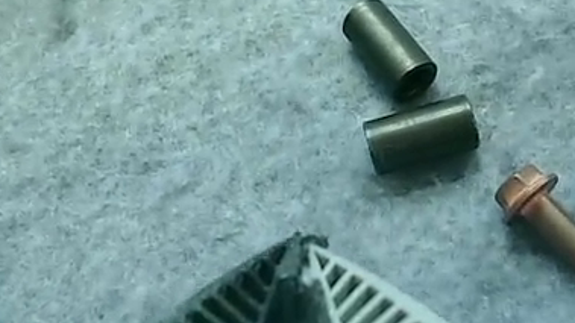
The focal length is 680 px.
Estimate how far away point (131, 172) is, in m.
0.243
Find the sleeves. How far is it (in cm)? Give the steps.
Pixel: (390, 47)
Endpoints: (352, 7), (423, 91)
Span in pixels = sqrt((423 - 352)^2 + (91 - 7)^2) = 110 px
Actual span: about 3.9 cm
Depth = focal length * actual span / span in pixels = 680 * 3.9 / 110 = 24.1 cm
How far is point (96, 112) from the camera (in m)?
0.257
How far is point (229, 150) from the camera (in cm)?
23.9
